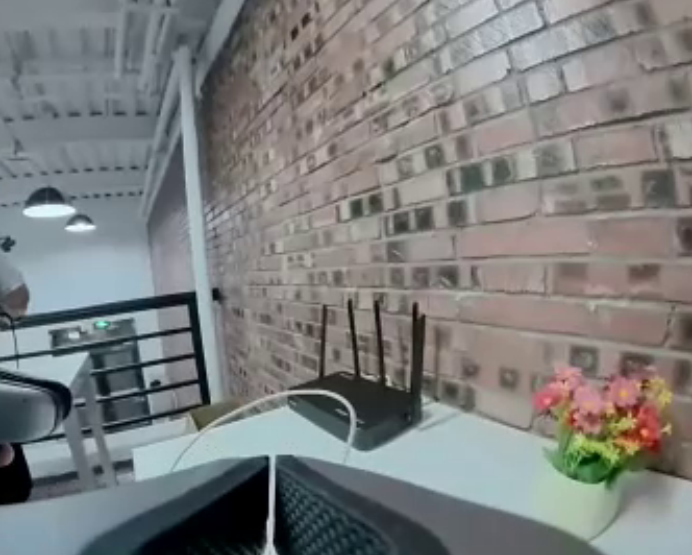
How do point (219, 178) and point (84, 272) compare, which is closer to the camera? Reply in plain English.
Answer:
Point (219, 178) is the nearer one.
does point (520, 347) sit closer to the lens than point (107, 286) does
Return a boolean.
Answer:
true
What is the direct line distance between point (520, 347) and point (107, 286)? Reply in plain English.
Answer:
Straight line: 4.68 m.
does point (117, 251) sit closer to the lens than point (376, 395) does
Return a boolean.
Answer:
false
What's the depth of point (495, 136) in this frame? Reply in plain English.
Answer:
Close to 0.52 m.
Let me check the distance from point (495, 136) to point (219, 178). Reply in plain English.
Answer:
About 1.49 m.
